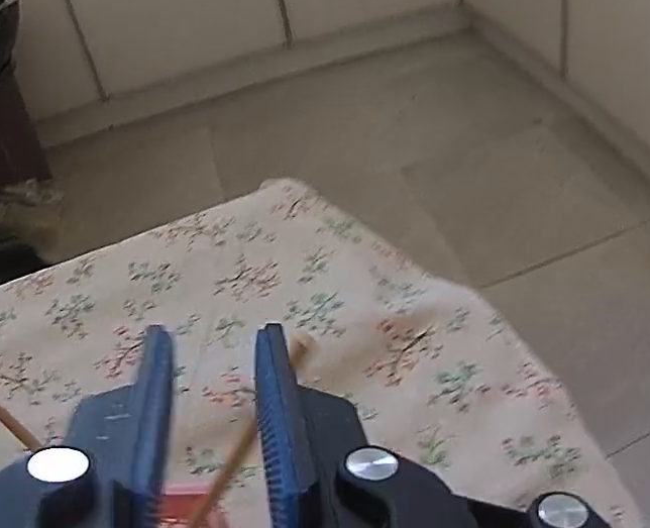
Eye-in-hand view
Please report the distance between the lens and the spot at pixel 277,12.
(a) 1.183m
(b) 0.554m
(c) 2.526m
(d) 0.259m
a
Tell me the distance between the camera and the spot at pixel 435,79.
(a) 4.260m
(b) 1.859m
(c) 2.814m
(d) 1.228m
d
closer one? the spot at pixel 627,127 / the spot at pixel 47,163
(a) the spot at pixel 47,163
(b) the spot at pixel 627,127
b
Less than 0.5m from the camera: is that where the spot at pixel 4,49 is?
(a) Yes
(b) No
b
